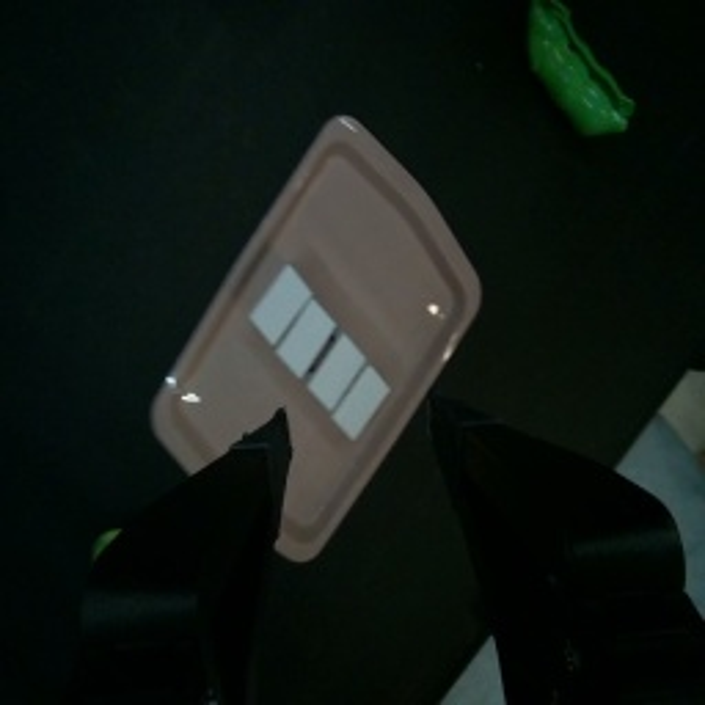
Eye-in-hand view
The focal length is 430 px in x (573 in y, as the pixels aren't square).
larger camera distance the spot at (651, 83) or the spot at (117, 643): The spot at (651, 83)
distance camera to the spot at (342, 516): 330 mm
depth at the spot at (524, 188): 313 mm
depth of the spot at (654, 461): 360 mm
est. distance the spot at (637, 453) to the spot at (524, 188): 195 mm
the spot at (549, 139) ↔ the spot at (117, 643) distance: 336 mm
